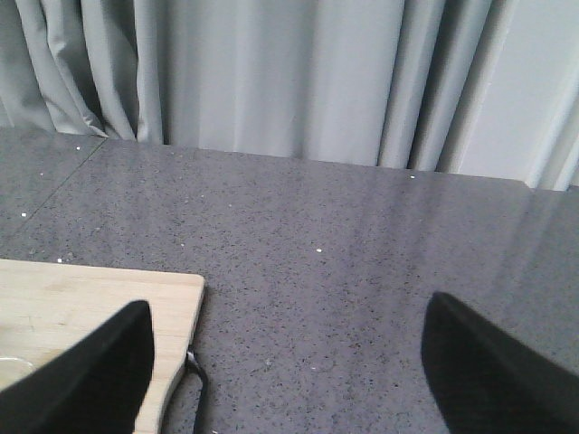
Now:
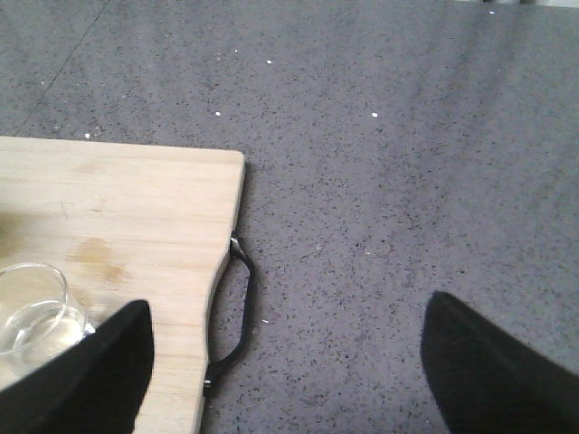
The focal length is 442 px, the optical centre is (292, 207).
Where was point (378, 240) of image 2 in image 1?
[322, 356]
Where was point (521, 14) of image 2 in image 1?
[436, 179]
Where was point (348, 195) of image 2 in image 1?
[296, 316]
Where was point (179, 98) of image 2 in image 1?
[149, 231]
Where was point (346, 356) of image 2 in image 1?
out of view
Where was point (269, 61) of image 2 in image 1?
[230, 205]
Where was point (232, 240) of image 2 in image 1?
[188, 354]
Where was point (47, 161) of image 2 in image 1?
[20, 280]
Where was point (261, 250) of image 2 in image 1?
[214, 365]
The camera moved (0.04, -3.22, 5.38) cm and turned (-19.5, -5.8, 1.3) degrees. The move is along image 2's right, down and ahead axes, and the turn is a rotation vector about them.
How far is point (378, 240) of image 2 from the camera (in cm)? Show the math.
Match in image 1: (322, 356)
Lens distortion: small
Without the rotation = (322, 356) rotated by (19.5, 5.8, -1.3) degrees = (367, 200)
Disparity in y = 200 − 240 = -40 px
Pixels from centre = 200 − 207 = -7 px
Depth = (focal length × move down − pixels from centre × move ahead) / disparity = (442 × (-3.22) − (-7) × 5.38) / (-40) = (-1423.24 − (-37.66)) / (-40) = -1385.58 / (-40) = 34.6 cm
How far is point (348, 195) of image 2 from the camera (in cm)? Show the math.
Match in image 1: (296, 316)
Lens distortion: small
Without the rotation = (296, 316) rotated by (19.5, 5.8, -1.3) degrees = (341, 163)
Disparity in y = 163 − 195 = -32 px
Pixels from centre = 163 − 207 = -44 px
Depth = (focal length × move down − pixels from centre × move ahead) / disparity = (442 × (-3.22) − (-44) × 5.38) / (-32) = (-1423.24 − (-236.72)) / (-32) = -1186.52 / (-32) = 37.1 cm
